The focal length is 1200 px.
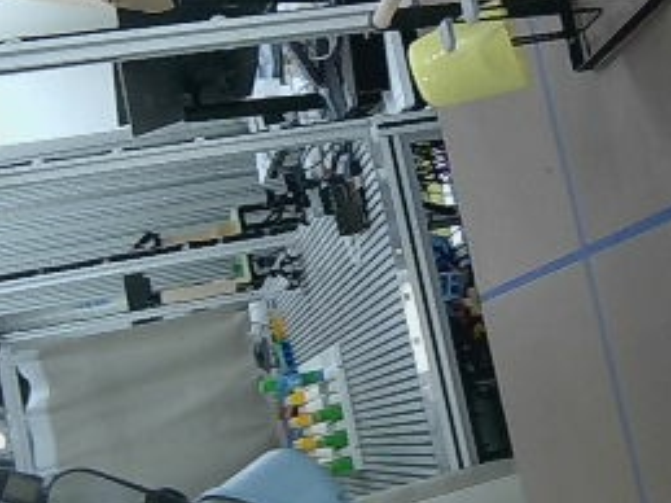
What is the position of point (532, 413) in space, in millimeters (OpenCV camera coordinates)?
(227, 187, 1369)

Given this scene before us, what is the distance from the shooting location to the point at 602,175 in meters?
1.04

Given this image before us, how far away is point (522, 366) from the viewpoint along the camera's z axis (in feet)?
4.53

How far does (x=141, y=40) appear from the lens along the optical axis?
4.906 feet

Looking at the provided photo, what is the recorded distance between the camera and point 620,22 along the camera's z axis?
93.1 centimetres

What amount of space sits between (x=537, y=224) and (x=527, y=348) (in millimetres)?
180

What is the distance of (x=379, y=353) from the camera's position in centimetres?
253.1

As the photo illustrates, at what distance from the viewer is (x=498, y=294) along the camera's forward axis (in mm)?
1414

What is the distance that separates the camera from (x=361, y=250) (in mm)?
2502

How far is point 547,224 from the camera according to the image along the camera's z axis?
120.5 cm

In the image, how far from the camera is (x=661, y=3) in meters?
0.86

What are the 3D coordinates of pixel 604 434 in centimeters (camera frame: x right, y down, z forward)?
(26.3, 17.9, 115.0)

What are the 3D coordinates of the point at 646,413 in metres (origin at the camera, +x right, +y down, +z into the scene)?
(0.276, 0.144, 1.041)
